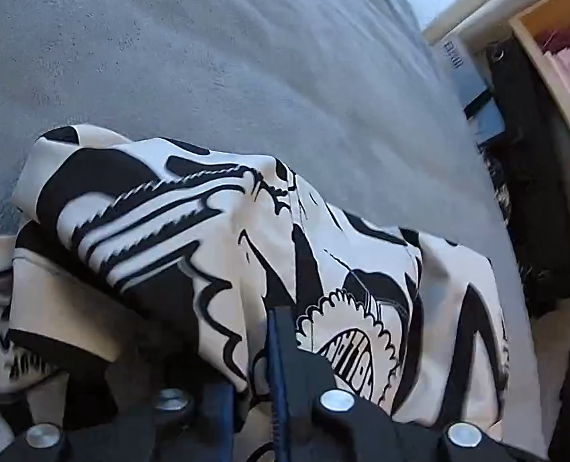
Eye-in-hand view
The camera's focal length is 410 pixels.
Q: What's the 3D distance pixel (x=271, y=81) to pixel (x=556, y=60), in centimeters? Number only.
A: 115.8
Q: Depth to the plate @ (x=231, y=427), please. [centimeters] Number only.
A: not visible
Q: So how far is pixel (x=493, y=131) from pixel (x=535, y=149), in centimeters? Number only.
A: 15.7
